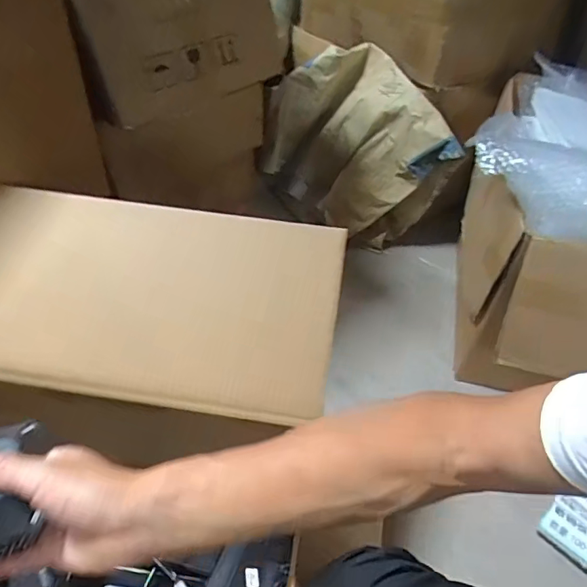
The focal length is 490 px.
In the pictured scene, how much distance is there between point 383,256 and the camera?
3.997 ft

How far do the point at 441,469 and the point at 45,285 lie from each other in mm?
422

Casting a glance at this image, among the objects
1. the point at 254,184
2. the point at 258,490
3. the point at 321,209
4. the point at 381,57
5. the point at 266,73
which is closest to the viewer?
the point at 258,490

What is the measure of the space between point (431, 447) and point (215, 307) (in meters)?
0.283

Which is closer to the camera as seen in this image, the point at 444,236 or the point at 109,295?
the point at 109,295

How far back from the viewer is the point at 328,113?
1.147m

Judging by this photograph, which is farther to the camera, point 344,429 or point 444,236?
point 444,236

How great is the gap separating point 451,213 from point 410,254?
0.141 meters

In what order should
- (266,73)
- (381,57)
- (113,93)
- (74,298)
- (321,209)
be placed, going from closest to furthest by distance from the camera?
(74,298)
(113,93)
(266,73)
(381,57)
(321,209)

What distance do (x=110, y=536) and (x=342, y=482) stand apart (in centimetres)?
16.6

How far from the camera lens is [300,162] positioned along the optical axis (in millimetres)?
1269

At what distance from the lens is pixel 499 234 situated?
2.702 ft

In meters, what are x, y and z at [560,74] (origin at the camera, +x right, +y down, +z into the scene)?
(0.550, -0.451, 1.001)

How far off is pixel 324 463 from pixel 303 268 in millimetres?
238

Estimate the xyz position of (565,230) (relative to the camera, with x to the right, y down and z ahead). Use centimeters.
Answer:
(37.8, -8.8, 67.5)

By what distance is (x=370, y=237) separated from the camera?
121.7cm

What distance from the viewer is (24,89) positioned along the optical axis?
710mm

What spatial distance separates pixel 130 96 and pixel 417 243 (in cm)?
78.8

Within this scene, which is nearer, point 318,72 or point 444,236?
point 318,72

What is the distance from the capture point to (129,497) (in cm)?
33.5

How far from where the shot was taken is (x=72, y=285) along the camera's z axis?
518 mm

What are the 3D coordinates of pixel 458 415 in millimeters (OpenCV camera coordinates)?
(128, 95, 378)

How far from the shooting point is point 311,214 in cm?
122.2
